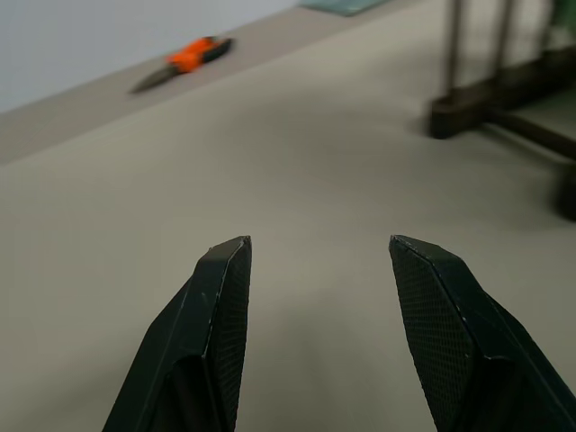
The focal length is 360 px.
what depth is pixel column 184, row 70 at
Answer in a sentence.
Pixel column 184, row 70 sits about 441 mm away.
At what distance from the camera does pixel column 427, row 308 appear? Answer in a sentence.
Its depth is about 77 mm.
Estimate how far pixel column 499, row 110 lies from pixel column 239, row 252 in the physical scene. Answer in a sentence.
I get 203 mm.
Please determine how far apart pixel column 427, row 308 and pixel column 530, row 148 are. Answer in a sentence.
They're about 174 mm apart.
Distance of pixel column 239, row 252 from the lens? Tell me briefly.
85 mm, roughly.
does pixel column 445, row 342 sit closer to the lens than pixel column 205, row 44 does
yes
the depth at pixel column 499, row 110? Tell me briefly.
Close to 213 mm.
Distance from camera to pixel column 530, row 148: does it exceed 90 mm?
yes
